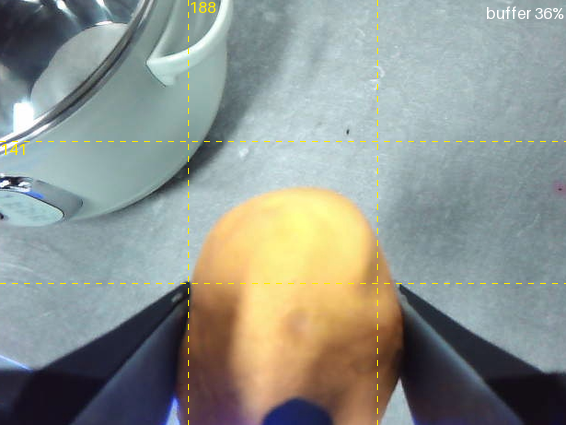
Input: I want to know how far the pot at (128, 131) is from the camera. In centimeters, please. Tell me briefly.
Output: Close to 25.3 centimetres.
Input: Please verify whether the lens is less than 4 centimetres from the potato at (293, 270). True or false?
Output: False.
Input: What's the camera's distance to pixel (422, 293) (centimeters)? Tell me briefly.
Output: 29.7 centimetres, roughly.
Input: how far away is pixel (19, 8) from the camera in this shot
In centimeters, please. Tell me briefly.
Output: About 34.6 centimetres.
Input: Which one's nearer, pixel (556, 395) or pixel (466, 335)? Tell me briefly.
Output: Pixel (556, 395), I think.
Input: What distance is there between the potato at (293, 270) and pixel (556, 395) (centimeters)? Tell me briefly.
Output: My estimate is 5.1 centimetres.
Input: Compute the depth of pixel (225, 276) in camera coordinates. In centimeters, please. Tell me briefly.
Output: It's about 9.6 centimetres away.
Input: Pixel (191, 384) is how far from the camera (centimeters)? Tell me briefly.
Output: Around 10.0 centimetres.
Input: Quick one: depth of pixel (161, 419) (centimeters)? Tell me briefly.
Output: Around 10.5 centimetres.
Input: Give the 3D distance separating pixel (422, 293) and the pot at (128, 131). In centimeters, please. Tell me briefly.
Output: It comes to 22.6 centimetres.
